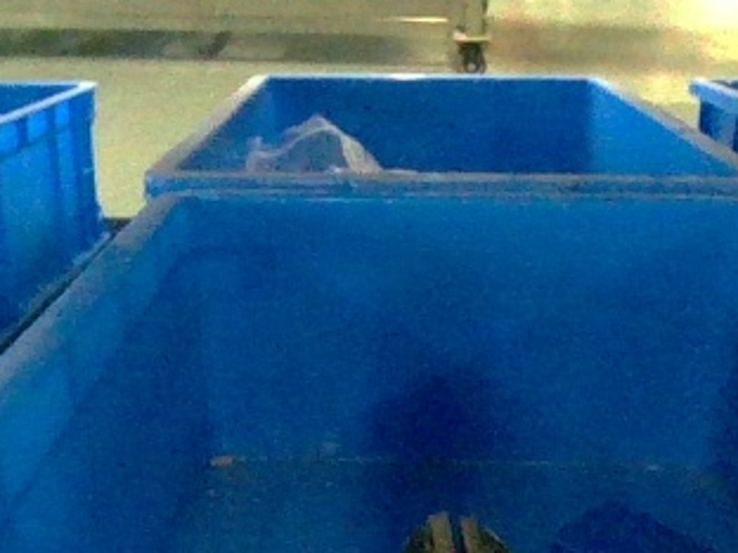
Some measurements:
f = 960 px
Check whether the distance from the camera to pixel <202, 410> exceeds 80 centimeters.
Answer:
no
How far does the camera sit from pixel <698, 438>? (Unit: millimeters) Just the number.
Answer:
520
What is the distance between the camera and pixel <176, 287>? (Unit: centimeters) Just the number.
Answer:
46.4
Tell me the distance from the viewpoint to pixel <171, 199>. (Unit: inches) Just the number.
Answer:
19.1
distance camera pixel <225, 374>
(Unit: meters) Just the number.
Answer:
0.523
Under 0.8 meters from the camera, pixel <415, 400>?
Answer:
yes
